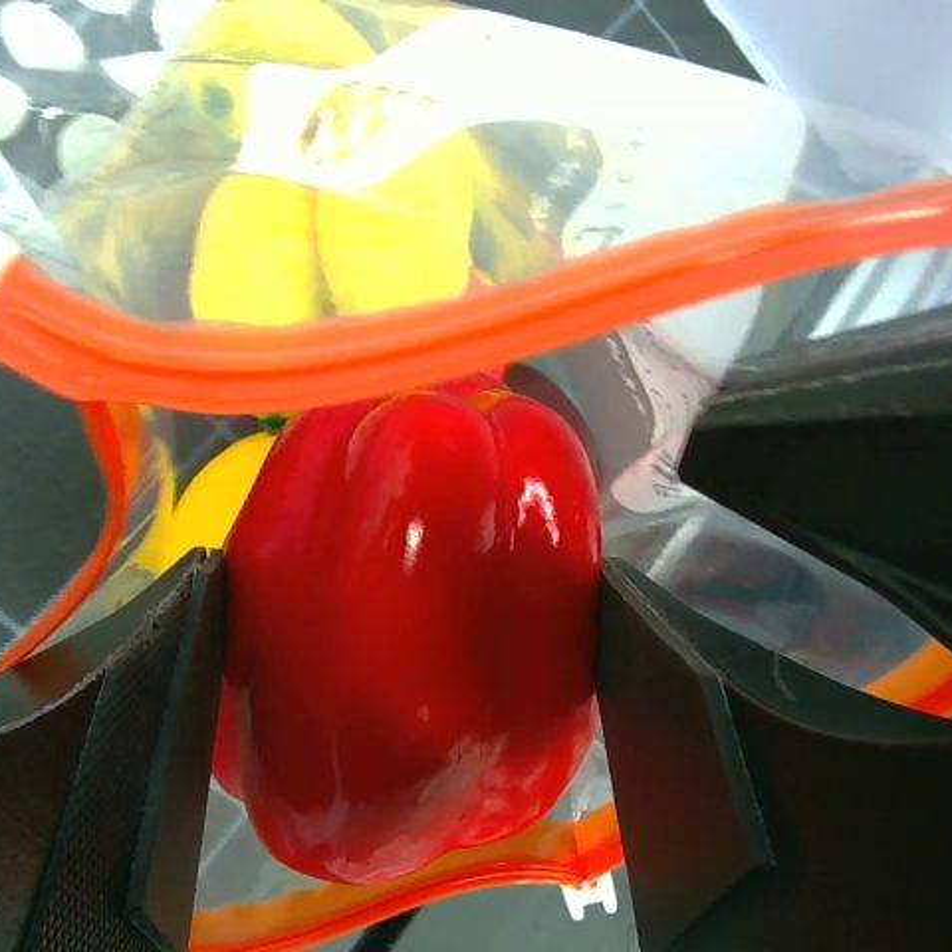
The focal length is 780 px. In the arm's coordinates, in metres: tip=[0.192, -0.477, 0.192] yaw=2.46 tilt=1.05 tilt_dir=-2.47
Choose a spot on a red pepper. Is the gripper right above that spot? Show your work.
Red pepper: at (415, 544)
Spot straight below the gripper: (414, 575)
Offset right in the picture: about -0.013 m
Offset up in the picture: about 0.004 m
Picture right, in the arm's axes = (cos(yaw), sin(yaw)) = (cos(2.46), sin(2.46)) = (-0.777, 0.630)
Picture up, in the arm's axes = (-sin(yaw), cos(yaw)) = (-0.630, -0.777)
Move = offset right * picture right + offset up * picture up = -0.013 * (-0.777, 0.630) + 0.004 * (-0.630, -0.777) = (0.008, -0.011) m
New position = tip + move = (0.192, -0.477) + (0.008, -0.011) = (0.200, -0.488) m
Length of the move = sqrt(0.008^2 + (-0.011)^2) = 0.014 m
Lined up (within 0.02 m)? 0.014 < 0.02, so yes
